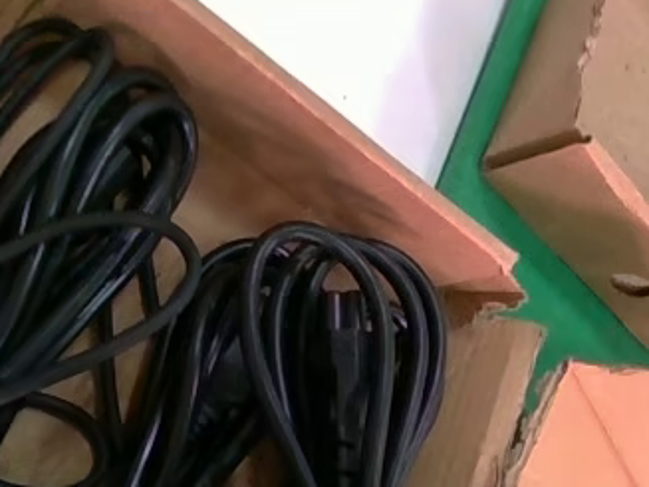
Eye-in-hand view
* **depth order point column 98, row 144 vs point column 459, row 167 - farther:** point column 459, row 167
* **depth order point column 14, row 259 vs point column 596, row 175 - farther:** point column 596, row 175
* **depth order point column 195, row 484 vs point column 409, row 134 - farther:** point column 409, row 134
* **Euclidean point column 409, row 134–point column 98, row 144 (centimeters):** 15.8
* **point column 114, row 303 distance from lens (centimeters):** 23.8
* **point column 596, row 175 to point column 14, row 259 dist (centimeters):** 21.6
